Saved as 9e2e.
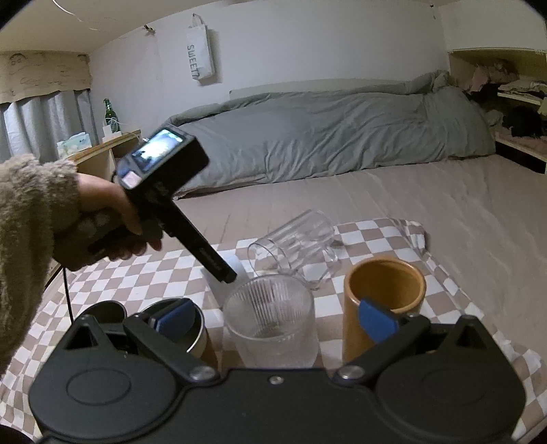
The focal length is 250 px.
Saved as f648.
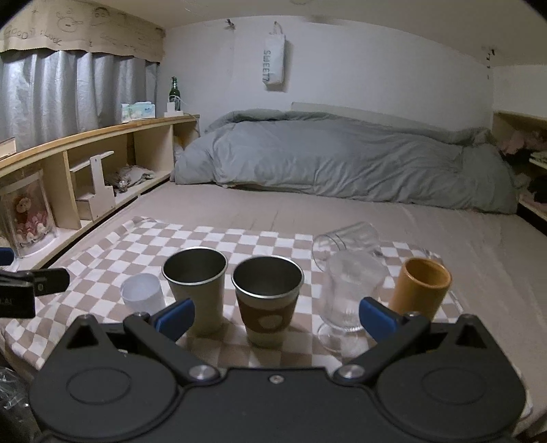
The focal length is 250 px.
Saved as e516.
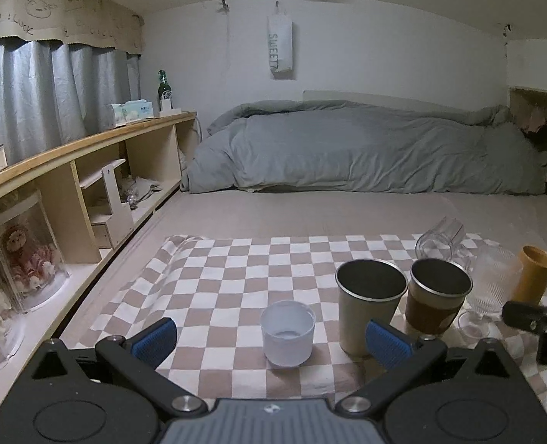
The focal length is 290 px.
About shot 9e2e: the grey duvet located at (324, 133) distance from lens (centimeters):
103.0
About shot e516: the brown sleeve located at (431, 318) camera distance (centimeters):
29.0
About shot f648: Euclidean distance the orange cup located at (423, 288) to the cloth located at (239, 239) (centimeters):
41.4
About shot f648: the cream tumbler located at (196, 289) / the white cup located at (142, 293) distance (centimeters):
14.7
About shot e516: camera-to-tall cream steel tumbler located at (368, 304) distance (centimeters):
27.4
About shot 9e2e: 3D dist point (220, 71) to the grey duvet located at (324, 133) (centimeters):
68.6
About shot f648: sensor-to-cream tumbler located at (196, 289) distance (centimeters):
27.7
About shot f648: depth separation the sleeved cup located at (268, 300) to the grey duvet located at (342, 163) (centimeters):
84.4
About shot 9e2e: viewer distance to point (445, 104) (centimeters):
104.1
